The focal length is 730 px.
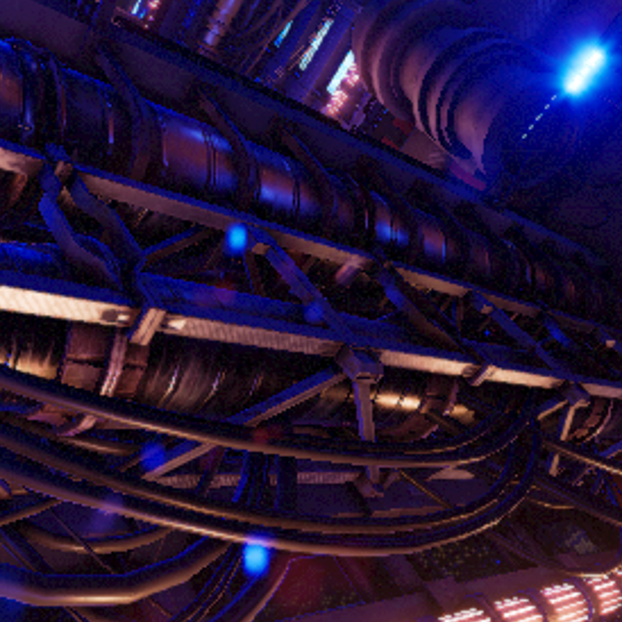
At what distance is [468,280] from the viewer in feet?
41.1

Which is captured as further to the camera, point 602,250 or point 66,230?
point 602,250

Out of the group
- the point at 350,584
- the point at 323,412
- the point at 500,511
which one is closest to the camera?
the point at 500,511

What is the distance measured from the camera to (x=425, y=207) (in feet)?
45.7

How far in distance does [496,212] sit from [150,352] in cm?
1053

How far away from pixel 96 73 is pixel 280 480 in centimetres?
546

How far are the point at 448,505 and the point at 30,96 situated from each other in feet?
23.1

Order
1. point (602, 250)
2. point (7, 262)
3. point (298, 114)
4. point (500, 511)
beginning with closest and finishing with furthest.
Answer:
point (7, 262) < point (500, 511) < point (298, 114) < point (602, 250)

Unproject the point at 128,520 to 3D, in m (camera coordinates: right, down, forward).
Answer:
(-2.48, 2.85, 9.39)

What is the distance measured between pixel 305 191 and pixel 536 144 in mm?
6995

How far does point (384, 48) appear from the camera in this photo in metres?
21.0

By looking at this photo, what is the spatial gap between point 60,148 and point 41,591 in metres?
4.21

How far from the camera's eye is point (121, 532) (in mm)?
9161

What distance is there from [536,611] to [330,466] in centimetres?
596

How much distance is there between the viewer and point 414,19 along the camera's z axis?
20.9 m

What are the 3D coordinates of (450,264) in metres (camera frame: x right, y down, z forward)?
(2.25, -0.71, 12.41)

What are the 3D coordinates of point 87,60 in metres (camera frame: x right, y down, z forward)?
(-2.63, -2.87, 8.52)

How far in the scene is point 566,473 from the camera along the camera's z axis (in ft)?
45.2

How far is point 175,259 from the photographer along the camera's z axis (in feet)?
33.8

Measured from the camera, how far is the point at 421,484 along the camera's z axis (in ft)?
31.9

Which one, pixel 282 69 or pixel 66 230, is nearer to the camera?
pixel 66 230

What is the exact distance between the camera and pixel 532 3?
2380cm

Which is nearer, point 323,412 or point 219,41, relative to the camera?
point 323,412
